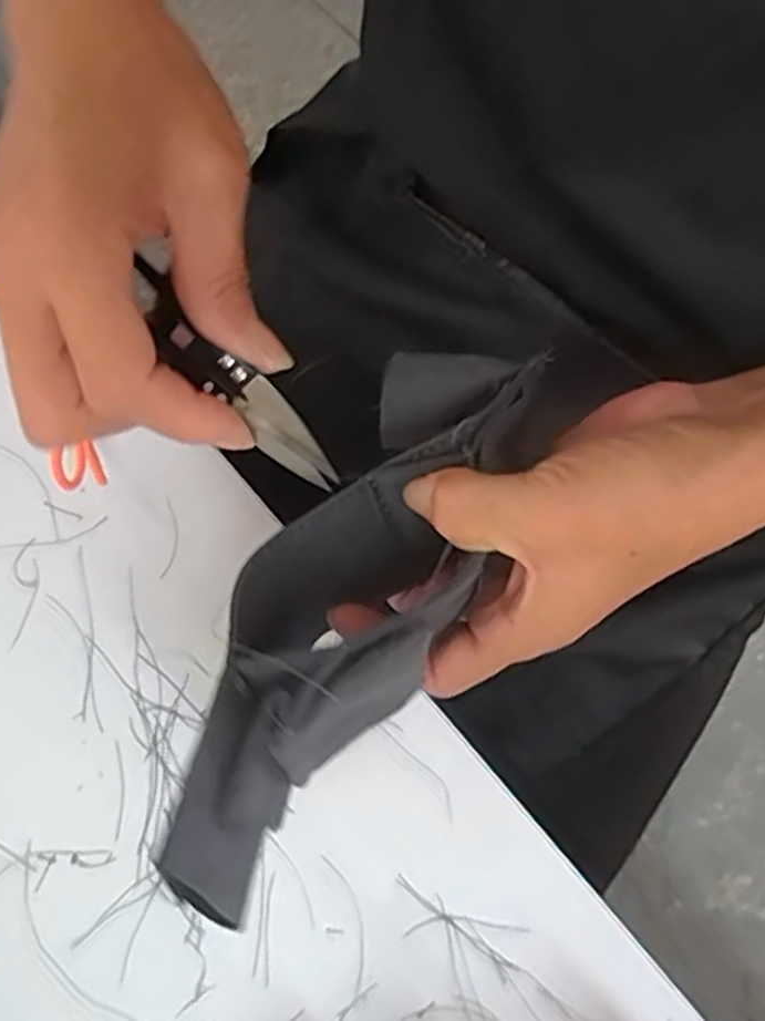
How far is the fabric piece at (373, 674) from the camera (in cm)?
23.0
